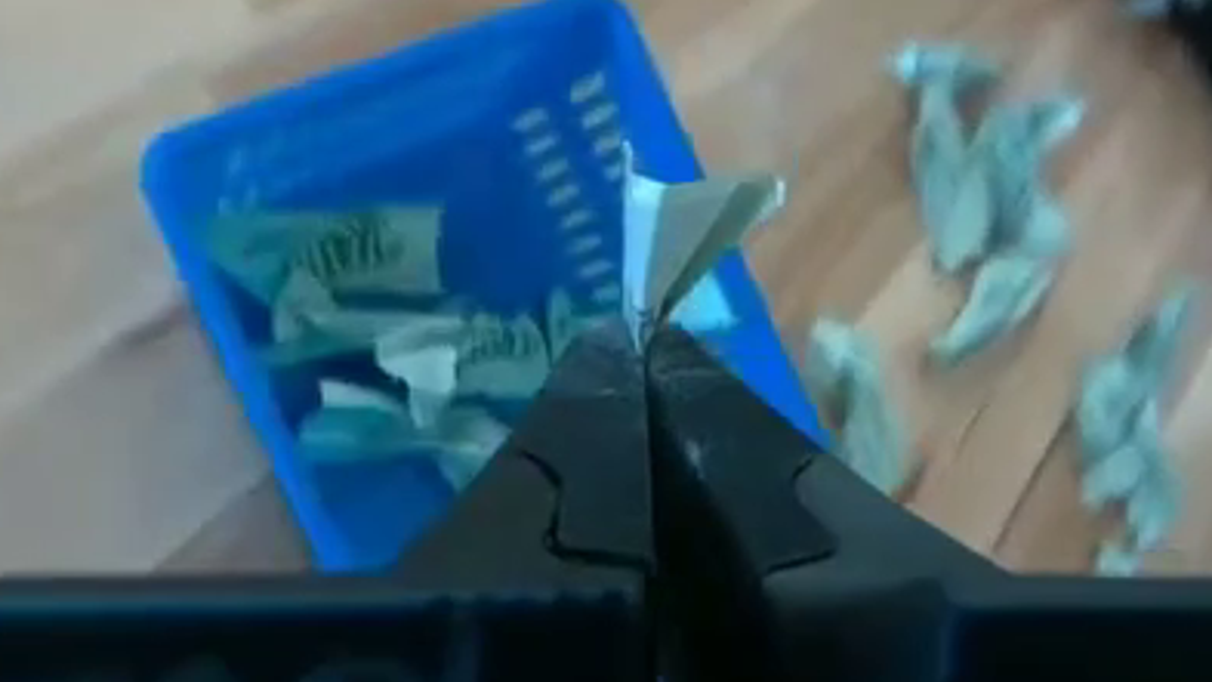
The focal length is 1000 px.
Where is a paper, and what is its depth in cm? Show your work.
Pixel: (939, 69)
Opposite edges: (940, 48), (980, 254)
Span in pixels = √((980 - 940)² + (254 - 48)²) = 210 px
Physical span ≈ 7.6 cm
Depth = focal length × physical span / span in pixels = 1000 × 7.6 / 210 = 36.2 cm
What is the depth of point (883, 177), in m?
0.344
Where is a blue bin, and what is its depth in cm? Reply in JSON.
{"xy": [411, 128], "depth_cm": 23.7}
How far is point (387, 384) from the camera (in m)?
0.229
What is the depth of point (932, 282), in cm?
34.5
